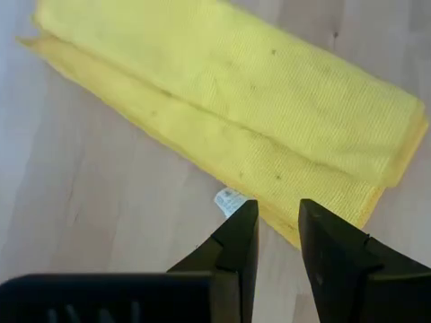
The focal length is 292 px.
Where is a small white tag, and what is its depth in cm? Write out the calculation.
Location: (228, 201)
Edges: (219, 209), (237, 192)
Apparent span = √((237 − 219)² + (209 − 192)²) = 25 px
Actual span ≈ 1.8 cm
Distance = focal length × actual span / apparent span = 292 × 1.8 / 25 = 21.0 cm
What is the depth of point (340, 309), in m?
0.065
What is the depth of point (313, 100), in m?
0.199
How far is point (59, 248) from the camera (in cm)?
22.5
